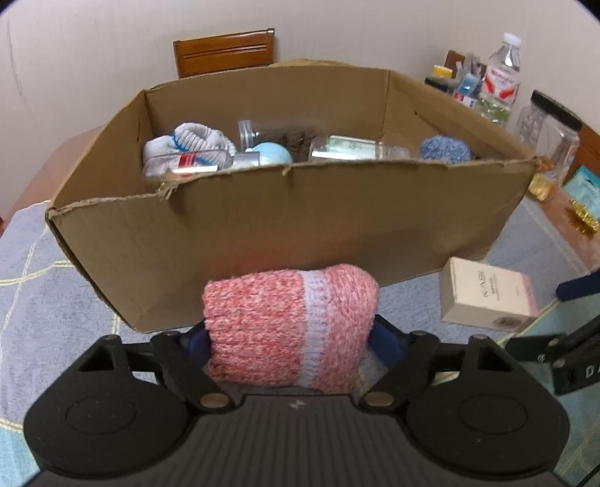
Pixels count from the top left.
From where this photo was taken, how far away is pixel 113,244?

10.1 centimetres.

Camera-to-pixel 422,266 range?

Its depth is about 18.0 centimetres.

Say which is nearer to the lens: pixel 297,253 or pixel 161,342.

Should be pixel 161,342.

What distance separates pixel 422,266 from pixel 137,196?

That's roughly 17.4 centimetres.

In this photo, does pixel 189,392 lie less than 3.5 centimetres from the point the shot was taken from? Reply YES or NO.

NO.

Compare the depth of pixel 66,169 and pixel 137,196; which is closer to the camera?

Should be pixel 137,196.

How far does pixel 66,169 sit from pixel 161,342?

Just about 45.9 centimetres.

